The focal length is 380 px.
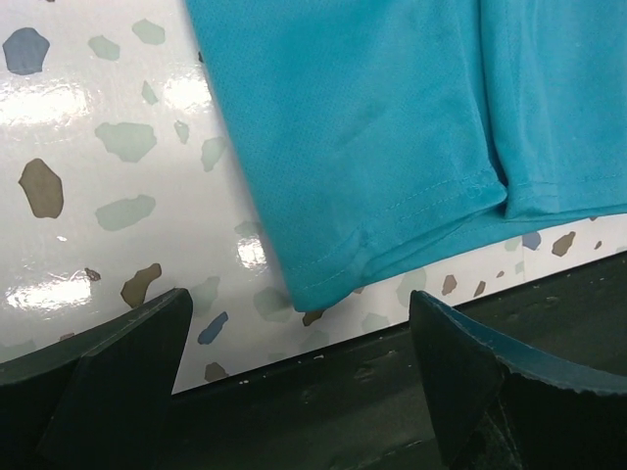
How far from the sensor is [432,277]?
19.0 centimetres

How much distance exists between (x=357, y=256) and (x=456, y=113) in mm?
80

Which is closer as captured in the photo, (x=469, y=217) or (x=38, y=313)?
(x=38, y=313)

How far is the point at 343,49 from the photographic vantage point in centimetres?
15.2

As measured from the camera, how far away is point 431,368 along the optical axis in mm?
119

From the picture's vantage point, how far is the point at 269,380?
167 millimetres

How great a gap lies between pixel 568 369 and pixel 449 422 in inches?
1.57

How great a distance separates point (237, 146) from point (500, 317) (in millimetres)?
163

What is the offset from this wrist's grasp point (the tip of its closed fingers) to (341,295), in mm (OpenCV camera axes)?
(17, -1, 6)

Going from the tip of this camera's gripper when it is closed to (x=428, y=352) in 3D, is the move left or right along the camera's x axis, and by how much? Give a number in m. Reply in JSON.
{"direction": "right", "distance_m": 0.043}

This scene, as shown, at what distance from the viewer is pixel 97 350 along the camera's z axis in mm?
87

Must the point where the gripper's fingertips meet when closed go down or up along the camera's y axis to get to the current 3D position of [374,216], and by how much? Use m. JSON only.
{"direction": "up", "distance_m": 0.033}

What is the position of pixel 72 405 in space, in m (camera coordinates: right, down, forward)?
(-0.050, 0.034, 0.076)

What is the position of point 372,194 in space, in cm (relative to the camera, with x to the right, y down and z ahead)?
(2.2, -1.9, 16.2)

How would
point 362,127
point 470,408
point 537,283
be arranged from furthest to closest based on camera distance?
1. point 537,283
2. point 362,127
3. point 470,408

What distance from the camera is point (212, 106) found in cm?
14.7

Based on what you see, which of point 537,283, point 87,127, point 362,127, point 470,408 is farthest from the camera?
point 537,283

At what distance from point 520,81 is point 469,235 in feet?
0.251

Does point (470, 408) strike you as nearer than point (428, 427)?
Yes

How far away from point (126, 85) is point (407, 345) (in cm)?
16.4

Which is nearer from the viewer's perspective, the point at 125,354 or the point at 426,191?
the point at 125,354

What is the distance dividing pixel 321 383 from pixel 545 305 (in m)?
0.137

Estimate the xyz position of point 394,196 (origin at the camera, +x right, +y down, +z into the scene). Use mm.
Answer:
(32, -18, 167)

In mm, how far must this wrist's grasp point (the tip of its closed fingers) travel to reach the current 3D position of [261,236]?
32

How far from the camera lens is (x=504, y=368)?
78mm

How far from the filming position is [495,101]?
175 mm

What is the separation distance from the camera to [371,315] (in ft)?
0.593
